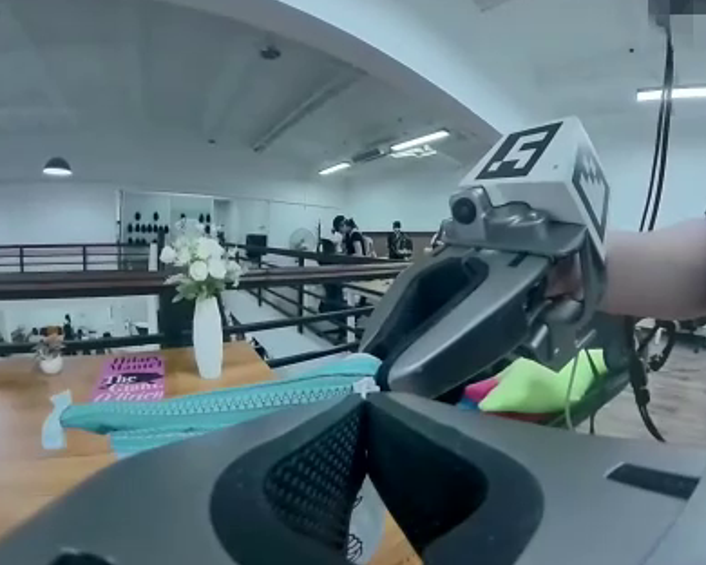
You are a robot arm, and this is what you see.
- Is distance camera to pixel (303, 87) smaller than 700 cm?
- yes
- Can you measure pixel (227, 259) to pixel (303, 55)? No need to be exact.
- about 326 cm
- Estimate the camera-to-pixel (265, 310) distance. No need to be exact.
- about 358 cm
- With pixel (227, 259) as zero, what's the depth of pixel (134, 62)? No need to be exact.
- about 163 cm
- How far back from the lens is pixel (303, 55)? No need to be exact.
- about 256 cm
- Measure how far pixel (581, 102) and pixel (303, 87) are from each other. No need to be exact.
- about 401 cm
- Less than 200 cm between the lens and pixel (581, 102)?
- no
